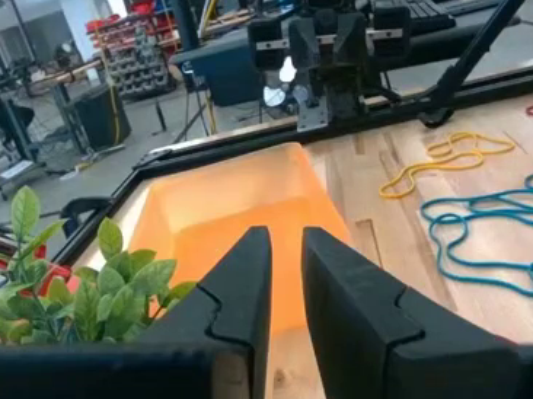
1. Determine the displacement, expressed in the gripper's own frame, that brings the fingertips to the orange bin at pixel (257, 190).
Right 0.3 centimetres, down 13.1 centimetres, forward 34.3 centimetres
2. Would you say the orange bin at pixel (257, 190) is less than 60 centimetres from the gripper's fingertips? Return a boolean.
True
